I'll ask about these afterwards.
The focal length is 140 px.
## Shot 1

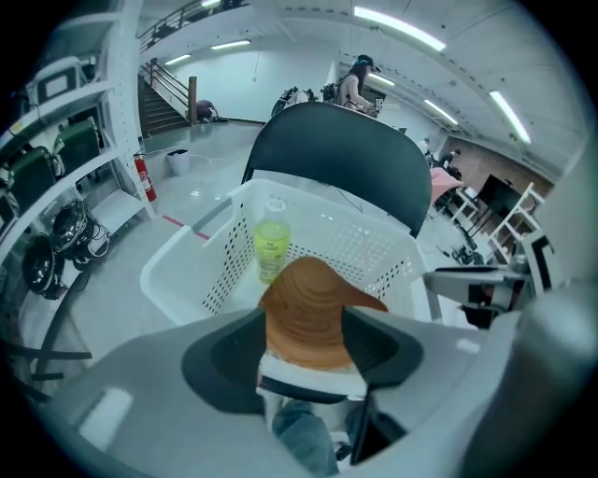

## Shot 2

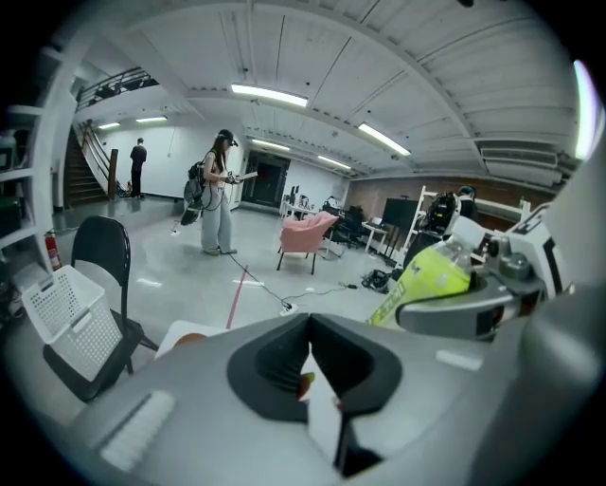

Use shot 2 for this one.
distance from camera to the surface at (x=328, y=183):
18 ft
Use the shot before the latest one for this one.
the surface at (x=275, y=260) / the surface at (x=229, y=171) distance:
6 ft
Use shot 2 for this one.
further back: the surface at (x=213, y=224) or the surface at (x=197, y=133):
the surface at (x=197, y=133)
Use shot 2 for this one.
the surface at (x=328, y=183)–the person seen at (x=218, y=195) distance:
16 ft
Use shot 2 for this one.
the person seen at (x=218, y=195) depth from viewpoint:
5 ft
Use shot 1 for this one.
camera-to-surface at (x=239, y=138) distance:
8 ft
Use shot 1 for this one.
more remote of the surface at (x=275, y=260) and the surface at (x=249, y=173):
the surface at (x=249, y=173)
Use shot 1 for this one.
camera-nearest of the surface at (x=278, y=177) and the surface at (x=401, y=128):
the surface at (x=278, y=177)
